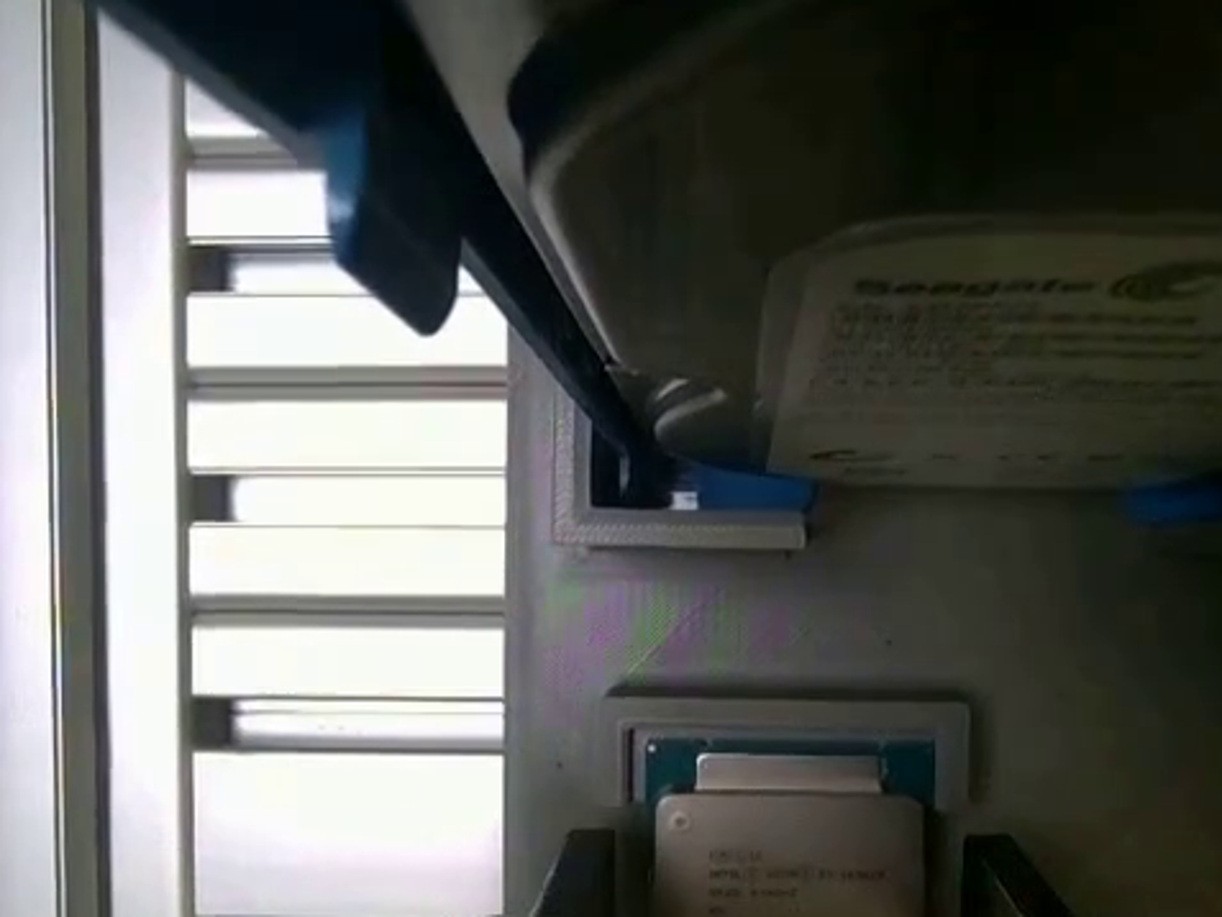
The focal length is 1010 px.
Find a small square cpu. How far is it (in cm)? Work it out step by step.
Position in the image: (790, 856)
Edges: (651, 908), (923, 908)
Apparent size = 923 - 651 = 272 px
Real size ~ 4.2 cm
Distance = focal length * real size / apparent size = 1010 * 4.2 / 272 = 15.6 cm
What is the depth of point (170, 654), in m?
0.180
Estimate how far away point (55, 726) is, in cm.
17.9
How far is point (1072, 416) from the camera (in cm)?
9.5
